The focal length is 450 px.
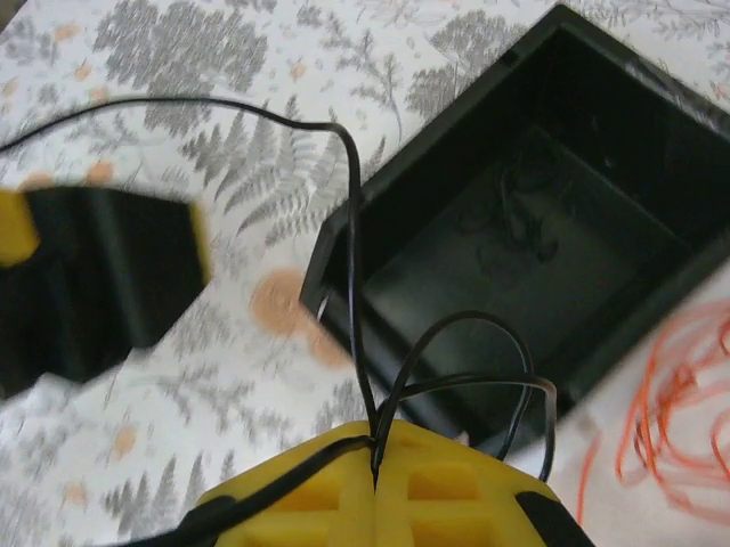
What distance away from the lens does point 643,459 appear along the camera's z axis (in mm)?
213

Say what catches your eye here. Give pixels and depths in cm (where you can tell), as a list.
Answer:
- black bin (639, 124): 19.3 cm
- thin black cable (353, 262)

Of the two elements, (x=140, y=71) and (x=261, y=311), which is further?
(x=140, y=71)

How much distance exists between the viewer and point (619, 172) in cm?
23.0

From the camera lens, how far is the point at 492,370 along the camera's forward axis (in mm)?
236

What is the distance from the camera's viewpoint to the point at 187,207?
6.43 inches

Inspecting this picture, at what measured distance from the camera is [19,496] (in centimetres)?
27.8

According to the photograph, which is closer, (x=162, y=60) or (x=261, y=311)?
(x=261, y=311)

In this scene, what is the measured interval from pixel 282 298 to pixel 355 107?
0.432 feet

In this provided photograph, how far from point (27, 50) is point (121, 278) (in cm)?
34.8

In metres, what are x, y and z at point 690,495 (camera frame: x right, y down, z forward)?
(0.151, 0.104, 0.207)

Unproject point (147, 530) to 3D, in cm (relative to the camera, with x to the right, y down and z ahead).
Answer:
(-12.9, 15.0, 25.7)

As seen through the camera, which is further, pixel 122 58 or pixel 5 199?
pixel 122 58

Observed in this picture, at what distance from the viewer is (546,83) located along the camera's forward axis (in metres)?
0.217

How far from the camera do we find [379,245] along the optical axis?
230 mm

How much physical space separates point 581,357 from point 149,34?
0.371 m

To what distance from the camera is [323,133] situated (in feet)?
0.950

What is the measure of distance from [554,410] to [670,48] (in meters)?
0.238
